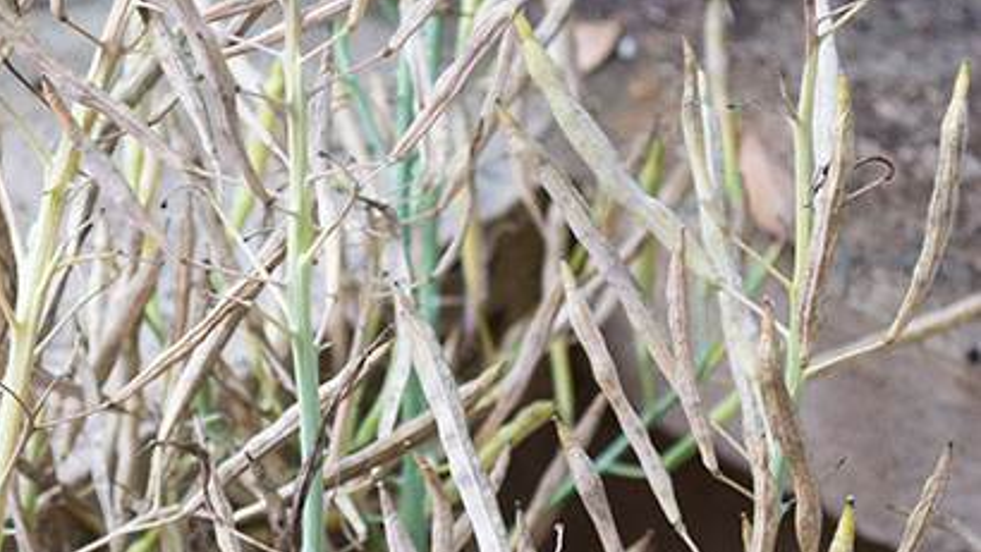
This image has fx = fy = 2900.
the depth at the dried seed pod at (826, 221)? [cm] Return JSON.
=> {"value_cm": 53.6}
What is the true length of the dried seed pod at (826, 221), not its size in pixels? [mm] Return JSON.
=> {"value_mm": 54}
